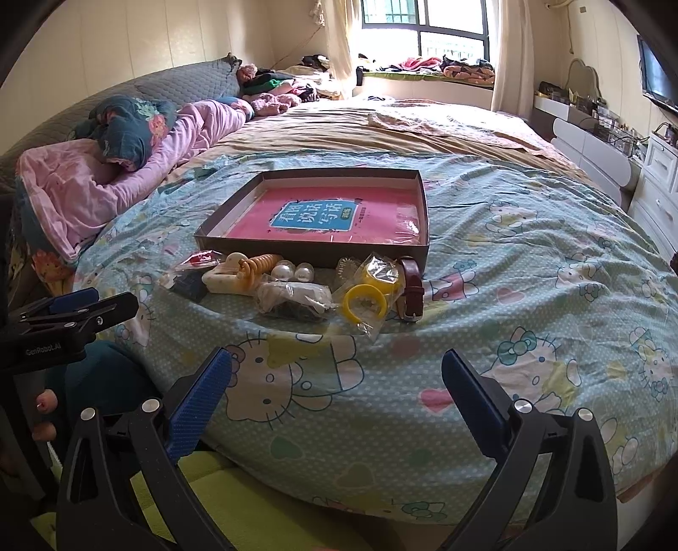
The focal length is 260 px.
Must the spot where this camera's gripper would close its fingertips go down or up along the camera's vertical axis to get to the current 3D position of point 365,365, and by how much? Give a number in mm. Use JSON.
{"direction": "down", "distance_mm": 34}

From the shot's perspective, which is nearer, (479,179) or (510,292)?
(510,292)

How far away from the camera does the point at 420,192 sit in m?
0.380

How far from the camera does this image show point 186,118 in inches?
31.56

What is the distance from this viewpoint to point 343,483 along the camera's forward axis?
0.528ft

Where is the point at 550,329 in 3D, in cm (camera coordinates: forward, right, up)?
(19.9, 22.2, -5.3)

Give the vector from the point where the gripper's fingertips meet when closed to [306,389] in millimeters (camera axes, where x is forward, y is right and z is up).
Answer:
(67, -26, -53)

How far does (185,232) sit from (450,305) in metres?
0.421

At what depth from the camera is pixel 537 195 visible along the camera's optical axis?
0.398 meters

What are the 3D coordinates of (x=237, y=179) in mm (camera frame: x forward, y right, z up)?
(572, -241, 243)

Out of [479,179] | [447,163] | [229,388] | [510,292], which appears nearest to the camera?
[229,388]

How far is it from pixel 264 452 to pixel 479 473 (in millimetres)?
180

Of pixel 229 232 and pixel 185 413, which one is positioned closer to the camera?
pixel 185 413

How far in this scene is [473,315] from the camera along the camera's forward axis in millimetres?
229

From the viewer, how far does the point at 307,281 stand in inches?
10.34

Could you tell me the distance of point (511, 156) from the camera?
1.897ft

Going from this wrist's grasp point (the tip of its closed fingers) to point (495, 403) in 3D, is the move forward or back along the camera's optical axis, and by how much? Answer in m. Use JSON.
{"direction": "back", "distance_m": 0.063}

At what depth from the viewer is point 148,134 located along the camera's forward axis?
53.9cm

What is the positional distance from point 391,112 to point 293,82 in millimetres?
1233

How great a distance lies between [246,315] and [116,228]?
51.9cm

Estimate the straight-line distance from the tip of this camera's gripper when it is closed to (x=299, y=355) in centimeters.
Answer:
9.3

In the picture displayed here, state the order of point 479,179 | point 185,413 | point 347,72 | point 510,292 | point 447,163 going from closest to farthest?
point 185,413, point 510,292, point 479,179, point 447,163, point 347,72

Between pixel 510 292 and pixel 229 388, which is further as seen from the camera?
pixel 510 292

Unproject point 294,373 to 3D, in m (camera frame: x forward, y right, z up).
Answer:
(0.205, -0.035, -0.079)

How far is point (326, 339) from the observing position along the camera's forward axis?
214 millimetres

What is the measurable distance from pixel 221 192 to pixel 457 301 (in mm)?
523

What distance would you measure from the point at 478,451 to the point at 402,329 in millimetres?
129
